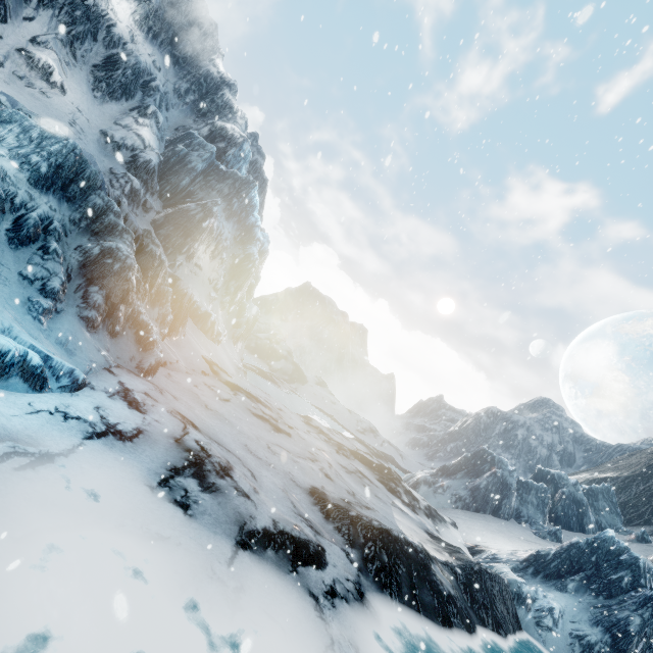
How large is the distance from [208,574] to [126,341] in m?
8.24

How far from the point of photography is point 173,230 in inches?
896

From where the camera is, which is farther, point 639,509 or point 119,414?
point 639,509

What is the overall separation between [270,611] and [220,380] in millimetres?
13670

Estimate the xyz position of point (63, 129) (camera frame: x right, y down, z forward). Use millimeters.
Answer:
(-14195, -10667, 17641)

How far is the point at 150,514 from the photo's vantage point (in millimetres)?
5715

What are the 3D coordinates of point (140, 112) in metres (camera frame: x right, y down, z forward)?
(-13.63, -15.65, 23.91)

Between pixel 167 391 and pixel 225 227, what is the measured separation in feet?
64.8

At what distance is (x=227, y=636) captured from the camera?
15.3ft

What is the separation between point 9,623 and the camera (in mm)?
3275

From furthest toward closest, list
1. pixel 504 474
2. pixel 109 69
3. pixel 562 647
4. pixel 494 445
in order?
pixel 494 445 > pixel 504 474 > pixel 109 69 > pixel 562 647

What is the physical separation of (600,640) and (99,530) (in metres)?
20.8

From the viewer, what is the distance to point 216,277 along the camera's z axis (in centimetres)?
2638

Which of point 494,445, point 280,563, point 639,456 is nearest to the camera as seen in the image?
point 280,563

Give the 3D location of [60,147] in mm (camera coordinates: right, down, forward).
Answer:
(-8319, -5604, 10219)

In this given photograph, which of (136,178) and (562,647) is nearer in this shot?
(562,647)

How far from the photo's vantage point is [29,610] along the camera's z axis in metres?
3.48

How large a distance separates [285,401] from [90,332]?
26738 mm

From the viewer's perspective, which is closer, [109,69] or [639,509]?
[109,69]

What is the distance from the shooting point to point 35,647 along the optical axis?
10.7 feet

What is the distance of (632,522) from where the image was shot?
30.5 metres

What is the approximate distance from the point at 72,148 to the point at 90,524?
37.5ft

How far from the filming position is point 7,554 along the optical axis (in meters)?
3.79
